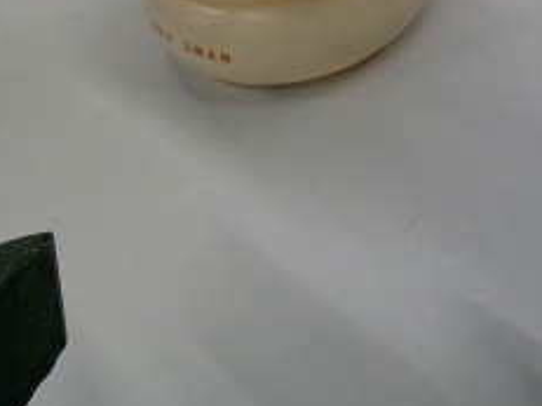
farther one between the spot at pixel column 104, row 151 and the spot at pixel column 278, row 261: spot at pixel column 104, row 151
farther one between the spot at pixel column 432, row 212 and the spot at pixel column 76, row 219: spot at pixel column 76, row 219
farther one between the spot at pixel column 278, row 92 and the spot at pixel column 522, row 137: spot at pixel column 278, row 92
depth at the spot at pixel column 414, row 137 (inches): 6.0
est. distance the spot at pixel column 278, row 92 to the spot at pixel column 414, row 137 (inches): 1.9
